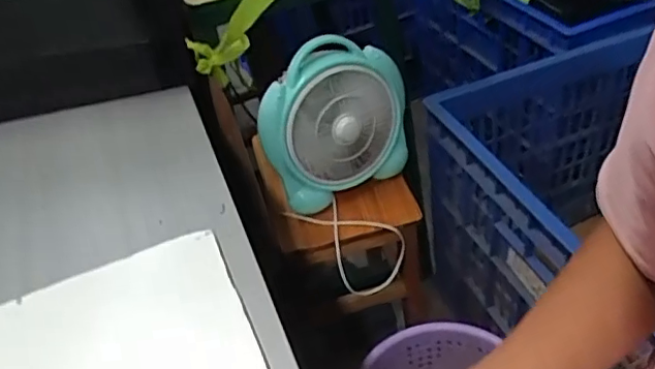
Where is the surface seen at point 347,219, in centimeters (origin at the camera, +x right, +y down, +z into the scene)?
(3.1, 5.4, 92.2)

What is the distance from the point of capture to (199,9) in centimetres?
84.1

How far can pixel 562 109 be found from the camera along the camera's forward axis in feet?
3.855

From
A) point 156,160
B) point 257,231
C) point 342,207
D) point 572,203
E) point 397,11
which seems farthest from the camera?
point 397,11

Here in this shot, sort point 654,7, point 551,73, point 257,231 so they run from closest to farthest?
point 257,231 → point 551,73 → point 654,7

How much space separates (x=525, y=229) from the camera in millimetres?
878

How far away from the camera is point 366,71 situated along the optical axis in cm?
89.2

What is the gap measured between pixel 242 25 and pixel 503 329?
27.81 inches

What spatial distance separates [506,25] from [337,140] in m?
0.717

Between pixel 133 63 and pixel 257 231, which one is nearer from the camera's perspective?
pixel 133 63

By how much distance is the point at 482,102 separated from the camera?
1.055m

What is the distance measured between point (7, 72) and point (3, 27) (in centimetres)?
5.2

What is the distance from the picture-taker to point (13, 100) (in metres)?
0.652

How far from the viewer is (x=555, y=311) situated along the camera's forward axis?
36.8cm

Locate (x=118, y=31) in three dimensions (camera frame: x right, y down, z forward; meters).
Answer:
(-0.215, -0.157, 0.638)

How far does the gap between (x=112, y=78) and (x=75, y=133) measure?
7.9 cm

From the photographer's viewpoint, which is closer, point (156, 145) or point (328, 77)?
point (156, 145)

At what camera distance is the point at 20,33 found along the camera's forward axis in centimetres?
59.9

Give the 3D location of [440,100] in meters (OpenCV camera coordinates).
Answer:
(0.193, -0.142, 1.026)

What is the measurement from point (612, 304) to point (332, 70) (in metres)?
0.577

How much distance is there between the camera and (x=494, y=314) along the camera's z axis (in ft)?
3.634

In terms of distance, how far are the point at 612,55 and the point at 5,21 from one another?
3.432 ft

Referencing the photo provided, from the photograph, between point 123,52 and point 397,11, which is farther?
point 397,11
